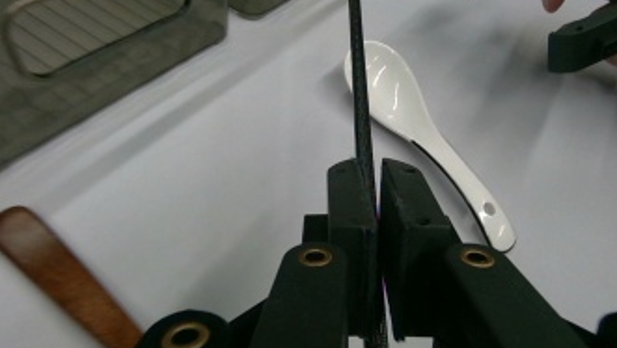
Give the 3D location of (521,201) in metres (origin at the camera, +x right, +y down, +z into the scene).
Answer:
(0.113, 0.015, 0.208)

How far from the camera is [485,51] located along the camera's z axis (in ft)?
0.956

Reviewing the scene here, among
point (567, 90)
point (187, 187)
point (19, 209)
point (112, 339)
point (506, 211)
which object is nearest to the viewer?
point (112, 339)

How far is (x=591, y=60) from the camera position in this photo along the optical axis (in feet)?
0.595

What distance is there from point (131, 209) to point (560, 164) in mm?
231

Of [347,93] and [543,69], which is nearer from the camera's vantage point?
[347,93]

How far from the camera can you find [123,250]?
160 millimetres

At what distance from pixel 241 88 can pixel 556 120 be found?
0.204 m

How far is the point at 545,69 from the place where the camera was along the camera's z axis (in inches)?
11.45

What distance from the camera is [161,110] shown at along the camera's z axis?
20.5 cm

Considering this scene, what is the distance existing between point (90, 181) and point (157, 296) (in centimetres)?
6.0

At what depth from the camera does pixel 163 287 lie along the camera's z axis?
0.154m

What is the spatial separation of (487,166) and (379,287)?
0.168 metres

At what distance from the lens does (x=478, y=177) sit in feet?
0.701

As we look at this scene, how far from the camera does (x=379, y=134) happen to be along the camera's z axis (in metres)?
0.220

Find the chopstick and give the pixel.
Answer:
(358,75)

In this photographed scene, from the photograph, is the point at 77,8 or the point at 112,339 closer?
the point at 112,339

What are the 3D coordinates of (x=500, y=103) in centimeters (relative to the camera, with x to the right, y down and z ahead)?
(12.6, -4.7, 25.7)
